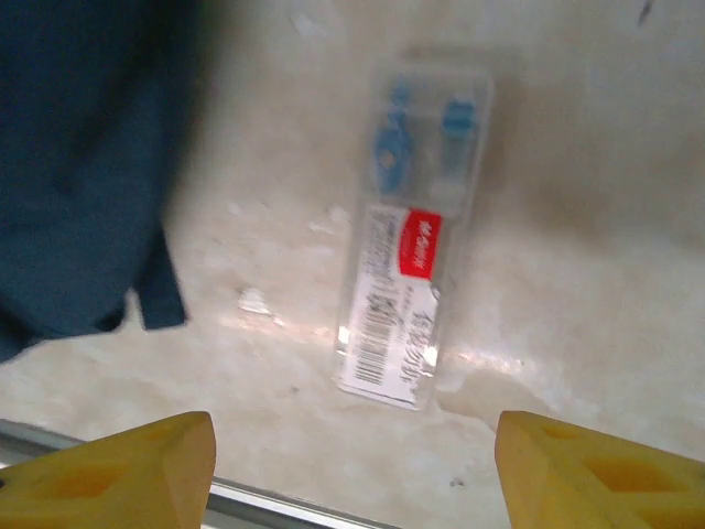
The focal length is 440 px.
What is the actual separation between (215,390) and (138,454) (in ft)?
0.489

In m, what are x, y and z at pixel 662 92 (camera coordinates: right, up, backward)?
(0.098, 0.056, -0.136)

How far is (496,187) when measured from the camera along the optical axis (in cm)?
15.6

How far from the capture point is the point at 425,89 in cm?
15.5

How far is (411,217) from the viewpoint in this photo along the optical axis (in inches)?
6.12

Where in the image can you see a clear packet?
(405, 276)

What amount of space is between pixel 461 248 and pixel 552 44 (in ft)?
0.243

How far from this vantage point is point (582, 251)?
153mm

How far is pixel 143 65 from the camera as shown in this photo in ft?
0.524

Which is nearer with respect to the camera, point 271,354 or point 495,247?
point 495,247

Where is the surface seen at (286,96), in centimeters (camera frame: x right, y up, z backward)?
(-2.6, 6.8, -17.0)

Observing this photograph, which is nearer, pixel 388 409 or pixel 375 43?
pixel 375 43

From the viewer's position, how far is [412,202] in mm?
158

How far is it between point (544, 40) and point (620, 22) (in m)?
0.022

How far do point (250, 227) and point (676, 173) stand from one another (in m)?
0.158

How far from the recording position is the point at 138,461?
69 mm

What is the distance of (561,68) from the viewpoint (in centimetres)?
14.2
